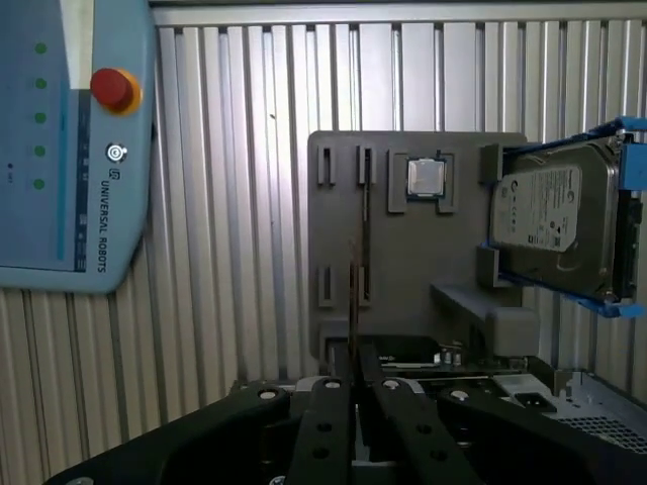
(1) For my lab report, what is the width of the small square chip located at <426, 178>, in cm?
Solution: Around 3.3 cm across.
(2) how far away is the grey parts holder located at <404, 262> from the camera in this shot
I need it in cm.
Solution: Approximately 37.6 cm.
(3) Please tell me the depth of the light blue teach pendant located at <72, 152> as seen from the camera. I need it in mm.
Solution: Maybe 334 mm.
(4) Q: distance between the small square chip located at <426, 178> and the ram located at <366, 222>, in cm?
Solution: Somewhere around 6.6 cm.
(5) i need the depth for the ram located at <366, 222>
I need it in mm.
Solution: The depth is 368 mm.
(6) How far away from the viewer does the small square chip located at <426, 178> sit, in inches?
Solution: Roughly 14.1 in from the viewpoint.
